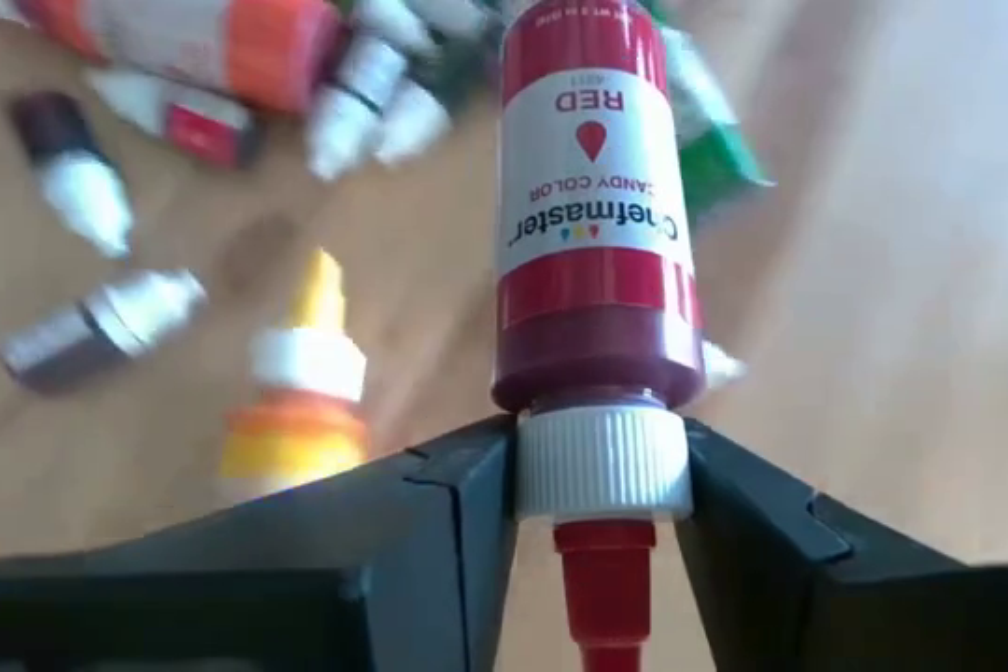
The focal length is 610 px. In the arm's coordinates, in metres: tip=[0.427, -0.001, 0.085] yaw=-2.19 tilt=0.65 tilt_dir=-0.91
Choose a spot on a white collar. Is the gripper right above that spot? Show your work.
White collar: pixel (605, 460)
Spot straight below the gripper: (603, 437)
Error right in the picture ≈ -0.007 m
Error up in the picture ≈ -0.005 m
Picture right, in the arm's axes = (cos(yaw), sin(yaw)) = (cos(-2.19), sin(-2.19)) = (-0.580, -0.814)
Picture up, in the arm's axes = (-sin(yaw), cos(yaw)) = (0.814, -0.580)
Move = error right × picture right + error up × picture up = -0.007 × (-0.580, -0.814) + (-0.005) × (0.814, -0.580) = (0.000, 0.009) m
Target = tip + move = (0.427, -0.001) + (0.000, 0.009) = (0.427, 0.008) m
Distance to move = √(0.000² + 0.009²) = 0.009 m
Lined up (within 0.02 m)? 0.009 < 0.02, so yes
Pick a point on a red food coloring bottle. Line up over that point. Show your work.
Red food coloring bottle: pixel (592, 208)
Spot straight below the gripper: (603, 437)
Error right in the picture ≈ -0.007 m
Error up in the picture ≈ 0.036 m
Picture right, in the arm's axes = (cos(yaw), sin(yaw)) = (cos(-2.19), sin(-2.19)) = (-0.580, -0.814)
Picture up, in the arm's axes = (-sin(yaw), cos(yaw)) = (0.814, -0.580)
Move = error right × picture right + error up × picture up = -0.007 × (-0.580, -0.814) + 0.036 × (0.814, -0.580) = (0.033, -0.015) m
Target = tip + move = (0.427, -0.001) + (0.033, -0.015) = (0.460, -0.016) m
Distance to move = √(0.033² + (-0.015)²) = 0.036 m
Lined up to begin with (within 0.02 m)? 0.036 ≥ 0.02, so no
